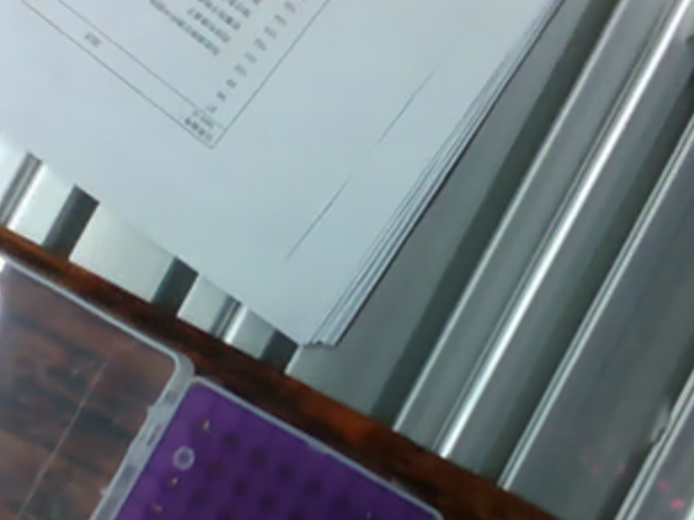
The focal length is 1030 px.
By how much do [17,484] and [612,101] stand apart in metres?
0.230

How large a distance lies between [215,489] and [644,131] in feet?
0.600

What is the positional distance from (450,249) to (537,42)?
0.243ft

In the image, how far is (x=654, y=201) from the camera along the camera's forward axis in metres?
0.348

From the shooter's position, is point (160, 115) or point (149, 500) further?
point (160, 115)

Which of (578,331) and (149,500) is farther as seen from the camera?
(578,331)

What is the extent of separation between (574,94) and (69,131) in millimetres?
165

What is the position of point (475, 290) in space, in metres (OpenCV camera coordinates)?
(0.042, 0.010, 0.341)

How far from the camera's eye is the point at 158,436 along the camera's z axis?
282 millimetres

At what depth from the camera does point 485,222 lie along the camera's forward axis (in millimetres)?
342

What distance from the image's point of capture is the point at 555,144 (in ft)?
1.135

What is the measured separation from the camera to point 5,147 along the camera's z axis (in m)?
0.328

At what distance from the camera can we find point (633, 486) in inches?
13.45

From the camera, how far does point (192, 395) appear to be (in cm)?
28.3

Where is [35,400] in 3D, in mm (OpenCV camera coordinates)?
(-99, 45, 321)

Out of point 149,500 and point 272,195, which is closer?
point 149,500

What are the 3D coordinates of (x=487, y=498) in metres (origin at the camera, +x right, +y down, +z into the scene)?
(0.045, 0.077, 0.335)

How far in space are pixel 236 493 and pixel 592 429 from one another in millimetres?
125

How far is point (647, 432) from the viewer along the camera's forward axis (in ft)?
1.126

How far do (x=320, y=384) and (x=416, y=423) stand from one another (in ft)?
0.110

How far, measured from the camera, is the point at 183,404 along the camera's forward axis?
0.928 ft
